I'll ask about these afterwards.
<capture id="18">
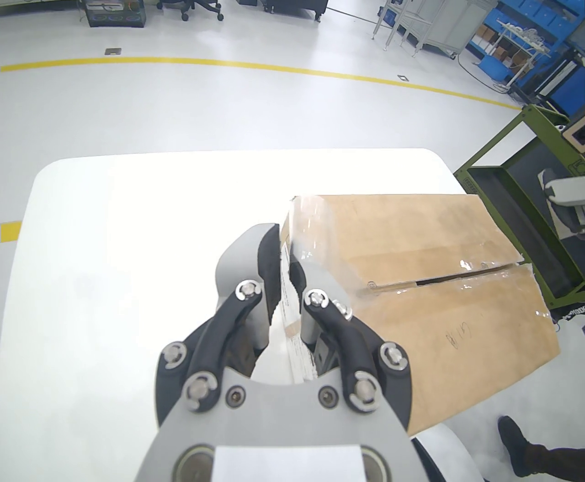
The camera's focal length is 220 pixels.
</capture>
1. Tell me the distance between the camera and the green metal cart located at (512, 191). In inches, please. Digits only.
39.9
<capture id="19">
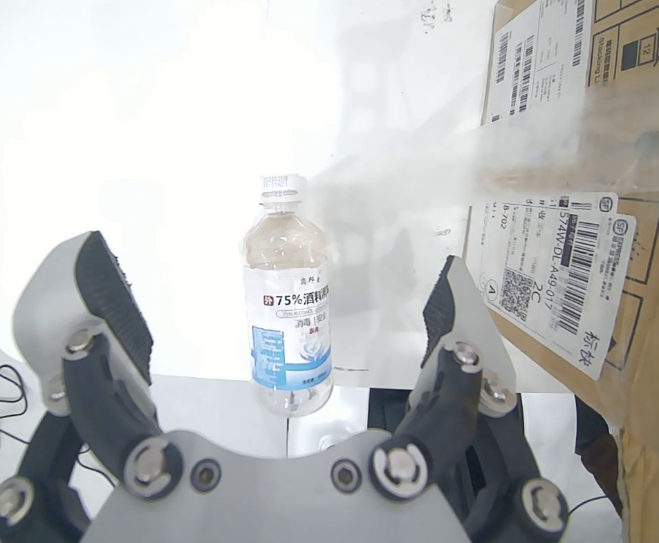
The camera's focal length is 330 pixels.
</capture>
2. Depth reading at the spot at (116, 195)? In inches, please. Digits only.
10.0
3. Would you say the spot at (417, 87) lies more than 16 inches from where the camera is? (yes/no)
No.
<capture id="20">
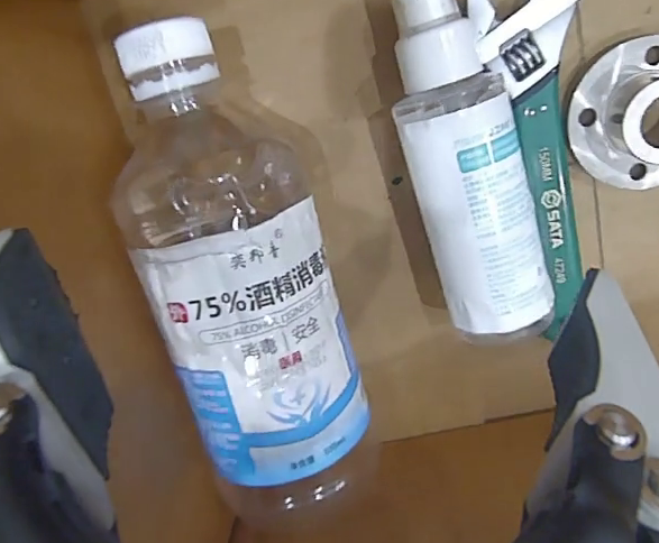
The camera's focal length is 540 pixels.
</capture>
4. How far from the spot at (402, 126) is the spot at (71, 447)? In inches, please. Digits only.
6.4
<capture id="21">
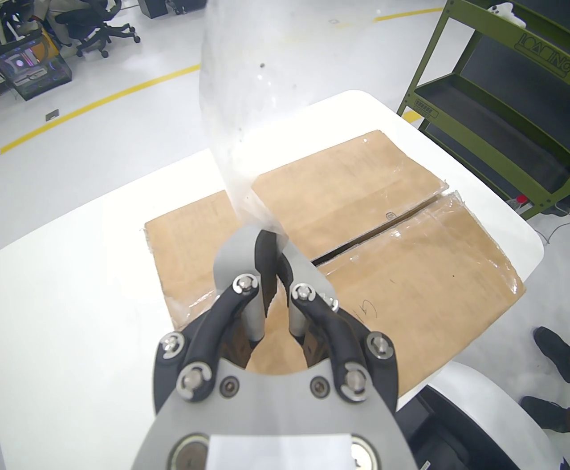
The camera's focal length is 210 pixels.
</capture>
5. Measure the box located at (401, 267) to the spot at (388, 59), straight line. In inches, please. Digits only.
104.8
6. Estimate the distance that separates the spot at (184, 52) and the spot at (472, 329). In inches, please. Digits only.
108.8
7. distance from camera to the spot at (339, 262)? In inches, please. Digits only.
7.9
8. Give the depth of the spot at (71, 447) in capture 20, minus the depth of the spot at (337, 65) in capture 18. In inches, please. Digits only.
-84.3
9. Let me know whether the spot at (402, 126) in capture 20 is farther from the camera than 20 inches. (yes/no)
No.
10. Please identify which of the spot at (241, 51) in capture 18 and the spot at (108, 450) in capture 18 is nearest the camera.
spot at (108, 450) in capture 18
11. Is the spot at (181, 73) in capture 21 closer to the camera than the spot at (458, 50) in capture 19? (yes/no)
No.
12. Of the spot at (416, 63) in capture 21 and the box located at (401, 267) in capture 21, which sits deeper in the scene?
spot at (416, 63) in capture 21
